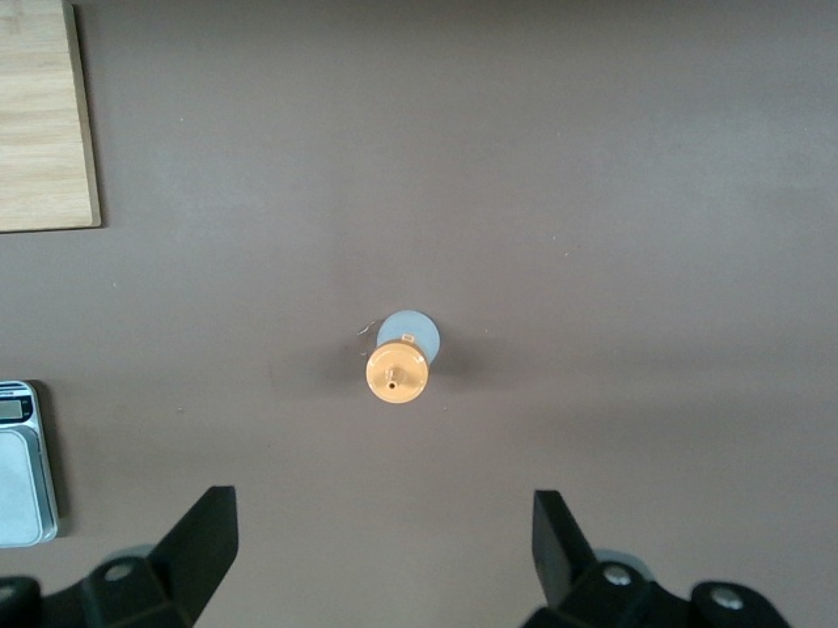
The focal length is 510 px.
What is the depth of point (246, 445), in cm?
61.2
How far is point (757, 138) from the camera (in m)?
0.546
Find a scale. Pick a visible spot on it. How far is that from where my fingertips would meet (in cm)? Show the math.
Where the fingertips would meet: pixel (389, 500), depth ~ 16.4 cm
Scale: pixel (28, 496), depth ~ 59.1 cm
Ahead = object depth - fingertip depth = 59.1 - 16.4 = 42.7 cm
Right of the fingertips ~ -45.3 cm
Down from the fingertips ~ 15.3 cm
Distance = sqrt(ahead**2 + right**2 + down**2) = sqrt(42.7**2 + (-45.3)**2 + 15.3**2) = 64.1 cm
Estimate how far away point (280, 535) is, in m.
0.626
